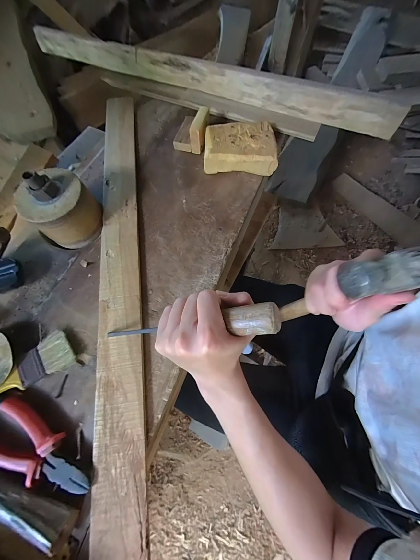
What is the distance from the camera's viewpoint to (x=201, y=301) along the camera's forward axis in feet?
0.660

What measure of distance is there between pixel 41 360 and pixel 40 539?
7.04 inches

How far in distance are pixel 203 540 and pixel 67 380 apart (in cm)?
100.6

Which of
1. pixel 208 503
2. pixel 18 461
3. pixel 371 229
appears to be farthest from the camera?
pixel 371 229

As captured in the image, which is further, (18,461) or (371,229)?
(371,229)

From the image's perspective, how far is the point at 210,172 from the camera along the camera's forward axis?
0.412 metres

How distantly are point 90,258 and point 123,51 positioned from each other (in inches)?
20.31

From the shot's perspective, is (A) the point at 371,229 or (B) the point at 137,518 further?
(A) the point at 371,229

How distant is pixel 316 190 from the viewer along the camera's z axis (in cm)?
125.2

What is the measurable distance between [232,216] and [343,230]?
1096mm

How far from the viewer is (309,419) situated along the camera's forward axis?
37.1 centimetres

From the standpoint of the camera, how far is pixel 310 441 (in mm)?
358

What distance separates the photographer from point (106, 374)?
0.940 ft

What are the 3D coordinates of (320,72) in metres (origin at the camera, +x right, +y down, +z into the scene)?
(0.830, -1.561, 1.587)

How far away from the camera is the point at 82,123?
1453mm

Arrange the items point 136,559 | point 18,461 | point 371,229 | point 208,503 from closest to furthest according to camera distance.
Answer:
point 136,559 < point 18,461 < point 208,503 < point 371,229

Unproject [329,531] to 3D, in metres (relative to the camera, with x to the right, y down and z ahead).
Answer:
(0.126, 0.265, 0.222)

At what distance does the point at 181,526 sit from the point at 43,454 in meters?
0.944

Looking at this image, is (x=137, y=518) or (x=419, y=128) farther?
(x=419, y=128)

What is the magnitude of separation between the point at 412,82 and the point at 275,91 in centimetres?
157.7

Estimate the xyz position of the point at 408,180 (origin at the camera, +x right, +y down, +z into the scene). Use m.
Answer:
(1.161, -0.585, 1.235)

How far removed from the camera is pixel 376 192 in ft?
4.214

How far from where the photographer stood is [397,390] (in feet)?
0.920
